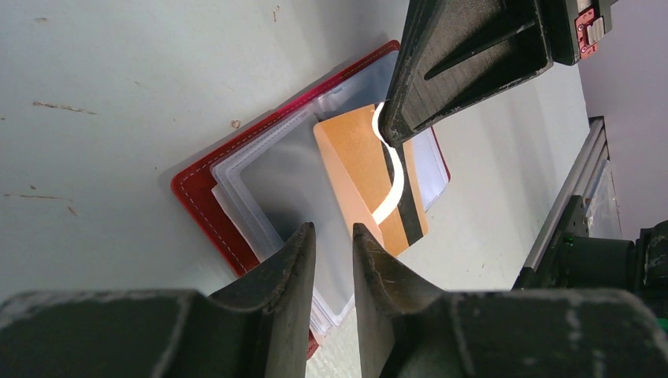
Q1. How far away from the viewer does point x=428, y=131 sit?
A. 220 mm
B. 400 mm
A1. A

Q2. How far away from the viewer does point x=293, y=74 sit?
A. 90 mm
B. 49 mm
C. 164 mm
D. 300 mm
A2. C

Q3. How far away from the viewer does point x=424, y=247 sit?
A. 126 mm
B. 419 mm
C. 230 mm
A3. C

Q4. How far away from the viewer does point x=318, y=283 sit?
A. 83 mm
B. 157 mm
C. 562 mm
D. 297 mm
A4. B

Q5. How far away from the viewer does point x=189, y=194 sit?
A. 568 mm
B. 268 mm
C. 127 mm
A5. C

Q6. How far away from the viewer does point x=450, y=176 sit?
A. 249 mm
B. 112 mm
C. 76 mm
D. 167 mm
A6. A

